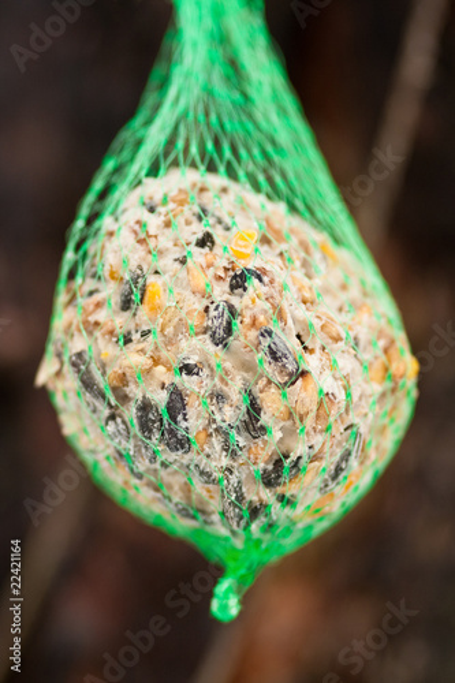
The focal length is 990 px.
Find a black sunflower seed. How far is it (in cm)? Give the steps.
Location: (176, 422)
Edges: (174, 384), (178, 452)
Apparent size = √((178 − 174)² + (452 − 384)²) = 68 px
True size ≈ 1.2 cm
Depth = focal length × true size ÷ apparent size = 990 × 1.2 ÷ 68 = 17.5 cm
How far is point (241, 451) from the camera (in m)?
0.173
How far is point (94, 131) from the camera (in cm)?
25.7
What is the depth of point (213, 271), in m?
0.177
